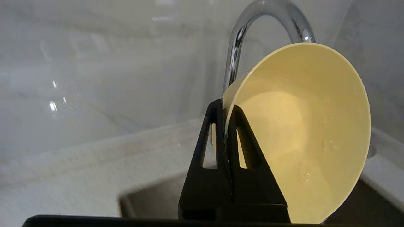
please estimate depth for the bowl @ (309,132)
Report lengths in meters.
0.179m
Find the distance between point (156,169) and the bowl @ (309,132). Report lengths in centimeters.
34.7cm
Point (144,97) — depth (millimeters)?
440mm
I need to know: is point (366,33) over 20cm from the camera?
yes
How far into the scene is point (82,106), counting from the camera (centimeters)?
39.6cm
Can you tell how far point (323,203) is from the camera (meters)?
0.144m
